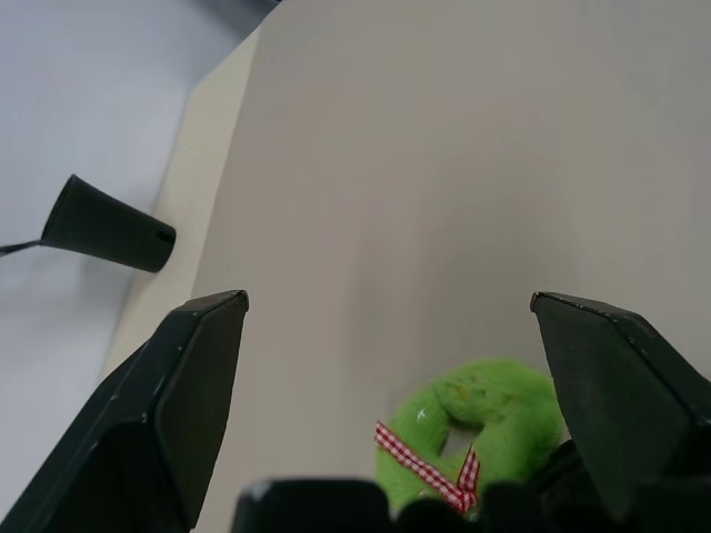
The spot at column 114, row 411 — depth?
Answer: 0.058 m
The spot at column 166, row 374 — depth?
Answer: 0.062 m
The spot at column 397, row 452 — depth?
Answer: 0.187 m
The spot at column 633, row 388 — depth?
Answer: 0.068 m
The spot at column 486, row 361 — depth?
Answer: 0.182 m
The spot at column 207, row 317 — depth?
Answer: 0.076 m
